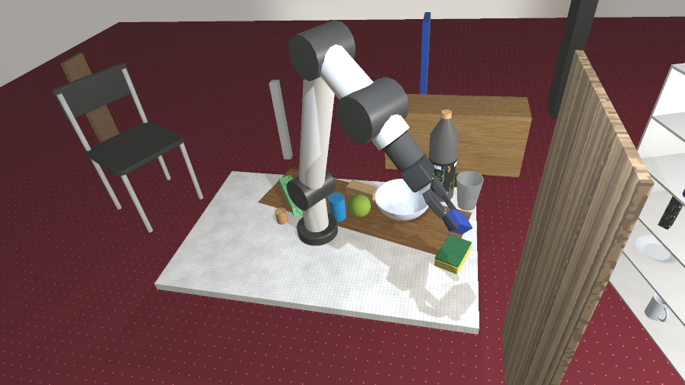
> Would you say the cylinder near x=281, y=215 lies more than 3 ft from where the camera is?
Yep.
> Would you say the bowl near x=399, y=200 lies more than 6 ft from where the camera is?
Nope.
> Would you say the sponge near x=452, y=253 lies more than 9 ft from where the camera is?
Nope.
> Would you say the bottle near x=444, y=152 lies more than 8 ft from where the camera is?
Nope.
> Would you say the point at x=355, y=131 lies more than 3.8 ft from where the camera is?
Nope.
